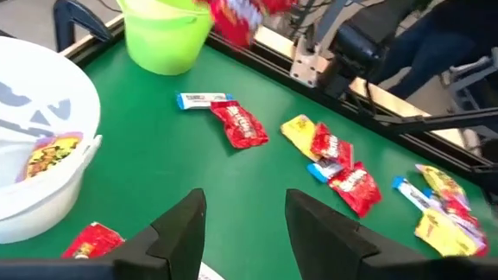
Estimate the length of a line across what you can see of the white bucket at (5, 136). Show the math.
True size: about 16.8 cm
Edge pixels: (24, 41), (24, 239)
Apparent size = 239 - 41 = 198 px
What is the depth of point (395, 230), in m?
0.40
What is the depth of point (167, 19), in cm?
35.3
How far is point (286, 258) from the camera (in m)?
0.32
